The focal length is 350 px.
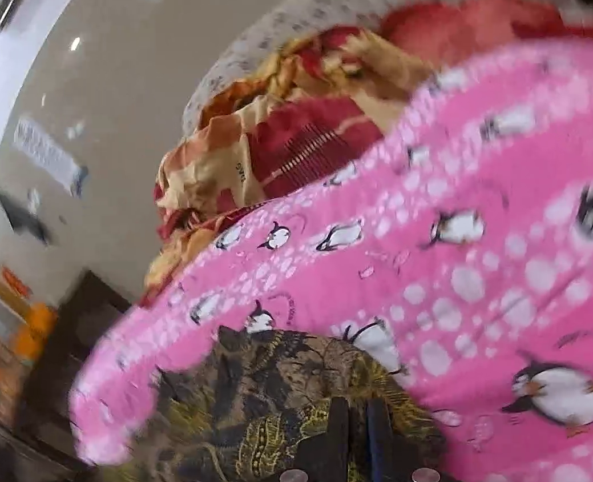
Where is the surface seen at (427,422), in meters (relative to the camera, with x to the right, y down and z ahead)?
(0.069, 0.096, 0.160)

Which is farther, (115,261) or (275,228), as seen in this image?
(115,261)

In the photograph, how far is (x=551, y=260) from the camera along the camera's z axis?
0.153m

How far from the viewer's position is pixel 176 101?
1.201 metres

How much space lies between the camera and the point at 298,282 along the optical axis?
0.302 metres

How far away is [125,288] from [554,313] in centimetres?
197.7

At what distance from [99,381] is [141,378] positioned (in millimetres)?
146

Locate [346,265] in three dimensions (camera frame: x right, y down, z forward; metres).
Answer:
(0.039, 0.019, 0.278)

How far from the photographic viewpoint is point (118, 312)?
180.4 centimetres

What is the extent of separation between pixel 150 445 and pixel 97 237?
156.0 centimetres

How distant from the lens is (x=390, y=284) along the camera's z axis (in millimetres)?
235

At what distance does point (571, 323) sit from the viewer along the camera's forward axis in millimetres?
128

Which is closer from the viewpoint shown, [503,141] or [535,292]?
[535,292]

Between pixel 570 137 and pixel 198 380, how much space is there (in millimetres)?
368

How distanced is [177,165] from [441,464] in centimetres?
77.6

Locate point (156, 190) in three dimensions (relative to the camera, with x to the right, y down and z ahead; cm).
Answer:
(-36.1, -14.2, 85.5)

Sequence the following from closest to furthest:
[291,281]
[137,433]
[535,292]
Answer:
[535,292]
[291,281]
[137,433]

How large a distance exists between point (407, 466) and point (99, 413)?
582mm

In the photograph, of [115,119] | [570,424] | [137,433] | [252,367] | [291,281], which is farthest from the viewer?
[115,119]

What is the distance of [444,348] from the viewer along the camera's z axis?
0.607 feet

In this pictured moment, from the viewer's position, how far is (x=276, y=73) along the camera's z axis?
2.528 feet

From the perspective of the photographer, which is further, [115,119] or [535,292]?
[115,119]

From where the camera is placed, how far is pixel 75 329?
5.049 feet
